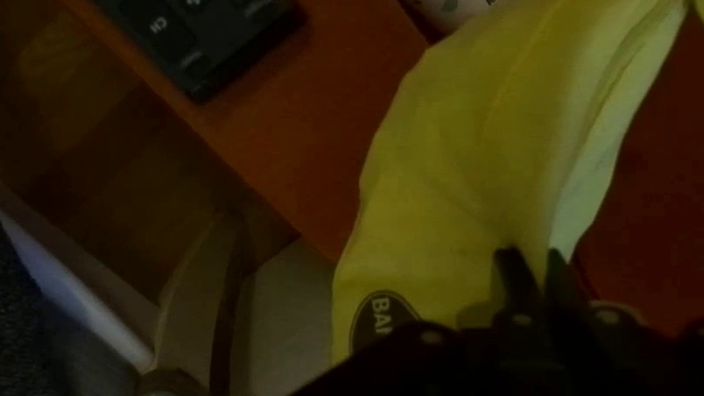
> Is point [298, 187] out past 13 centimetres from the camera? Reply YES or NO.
YES
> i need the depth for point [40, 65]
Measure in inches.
33.6 inches
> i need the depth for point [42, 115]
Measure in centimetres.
87.5 centimetres
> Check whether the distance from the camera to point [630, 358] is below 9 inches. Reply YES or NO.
YES
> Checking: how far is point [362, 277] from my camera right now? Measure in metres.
0.187 metres
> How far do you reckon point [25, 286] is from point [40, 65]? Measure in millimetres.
539 millimetres
